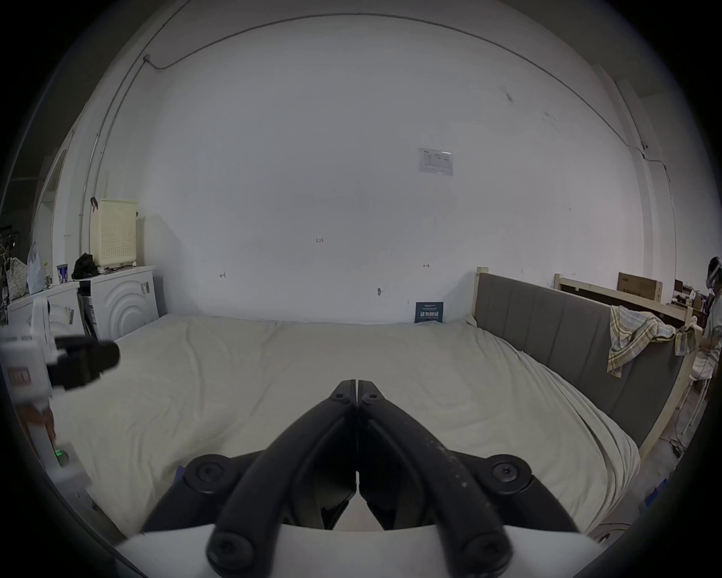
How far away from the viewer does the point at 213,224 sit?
3.626 feet

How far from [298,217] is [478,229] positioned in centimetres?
107.8

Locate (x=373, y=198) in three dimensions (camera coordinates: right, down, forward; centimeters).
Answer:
(6.8, -50.4, 111.7)

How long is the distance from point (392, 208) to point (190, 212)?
1.333m

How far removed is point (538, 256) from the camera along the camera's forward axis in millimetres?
1195

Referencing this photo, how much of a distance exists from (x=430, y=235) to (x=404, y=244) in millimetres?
164

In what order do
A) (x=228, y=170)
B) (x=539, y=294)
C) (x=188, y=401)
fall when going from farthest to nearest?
(x=228, y=170) > (x=539, y=294) > (x=188, y=401)

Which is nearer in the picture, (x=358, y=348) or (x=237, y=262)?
(x=358, y=348)

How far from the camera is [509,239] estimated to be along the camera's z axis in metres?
1.173

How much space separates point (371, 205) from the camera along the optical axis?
3.687ft

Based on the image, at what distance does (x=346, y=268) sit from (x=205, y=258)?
0.941 meters

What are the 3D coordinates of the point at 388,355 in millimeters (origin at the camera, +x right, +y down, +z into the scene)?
(105, 256, 797)

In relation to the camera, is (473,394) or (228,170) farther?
(228,170)

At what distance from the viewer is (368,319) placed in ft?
4.050

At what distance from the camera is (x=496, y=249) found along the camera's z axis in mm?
1183

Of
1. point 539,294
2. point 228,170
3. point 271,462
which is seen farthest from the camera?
point 228,170

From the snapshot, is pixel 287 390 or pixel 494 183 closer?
pixel 287 390

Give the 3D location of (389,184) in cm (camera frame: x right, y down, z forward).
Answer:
(15.6, -59.2, 110.4)

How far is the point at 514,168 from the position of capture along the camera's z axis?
3.540 feet

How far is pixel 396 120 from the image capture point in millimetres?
1022

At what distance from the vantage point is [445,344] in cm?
87.6

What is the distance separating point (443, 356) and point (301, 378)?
529mm

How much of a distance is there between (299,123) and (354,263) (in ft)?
3.088
